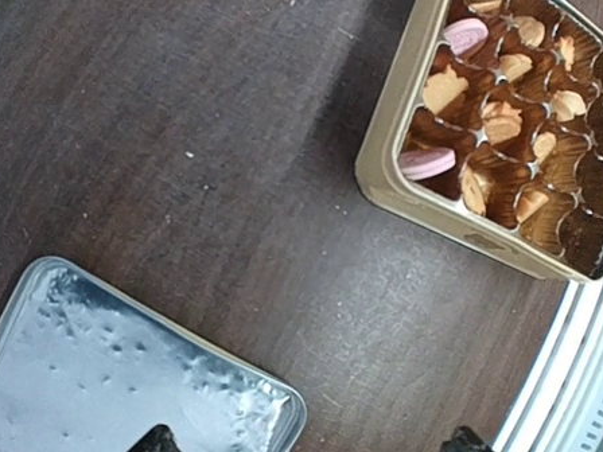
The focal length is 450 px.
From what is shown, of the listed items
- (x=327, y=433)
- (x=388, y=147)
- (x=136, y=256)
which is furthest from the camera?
(x=327, y=433)

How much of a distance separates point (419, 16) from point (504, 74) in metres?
0.067

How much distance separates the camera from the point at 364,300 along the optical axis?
27.8 centimetres

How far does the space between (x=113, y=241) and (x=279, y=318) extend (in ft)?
0.353

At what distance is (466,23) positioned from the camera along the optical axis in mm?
248

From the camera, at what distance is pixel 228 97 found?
0.262 m

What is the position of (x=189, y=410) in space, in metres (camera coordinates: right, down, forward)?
(-0.067, 0.111, 0.251)

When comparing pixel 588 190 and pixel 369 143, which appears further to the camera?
pixel 588 190

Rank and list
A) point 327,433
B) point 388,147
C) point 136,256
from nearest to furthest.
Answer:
point 388,147, point 136,256, point 327,433

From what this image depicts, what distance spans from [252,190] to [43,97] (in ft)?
0.468

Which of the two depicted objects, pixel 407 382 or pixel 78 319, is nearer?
pixel 78 319

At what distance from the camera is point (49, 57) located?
9.39 inches

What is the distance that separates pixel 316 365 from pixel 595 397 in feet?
0.851

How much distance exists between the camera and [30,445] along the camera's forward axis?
22.9 centimetres

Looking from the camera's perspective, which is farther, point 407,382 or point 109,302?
point 407,382

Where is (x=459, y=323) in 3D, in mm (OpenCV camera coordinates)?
(108, 67, 292)

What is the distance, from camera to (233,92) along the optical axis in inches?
10.35

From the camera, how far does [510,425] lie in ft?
0.991

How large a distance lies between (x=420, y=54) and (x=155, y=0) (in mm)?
167

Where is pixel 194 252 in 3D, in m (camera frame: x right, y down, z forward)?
(-0.062, 0.015, 0.257)

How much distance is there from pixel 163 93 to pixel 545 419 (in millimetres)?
371

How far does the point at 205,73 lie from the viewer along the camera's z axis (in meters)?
0.259

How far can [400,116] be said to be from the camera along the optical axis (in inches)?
8.90
